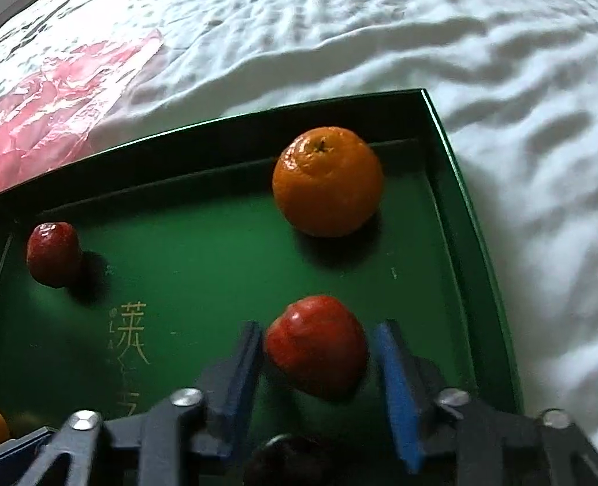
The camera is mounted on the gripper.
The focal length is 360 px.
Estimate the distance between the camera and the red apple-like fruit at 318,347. 0.103 m
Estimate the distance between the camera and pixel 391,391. 0.092 m
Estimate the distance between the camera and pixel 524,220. 0.130 m
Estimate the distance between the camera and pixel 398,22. 0.206 m
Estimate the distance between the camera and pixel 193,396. 0.079 m
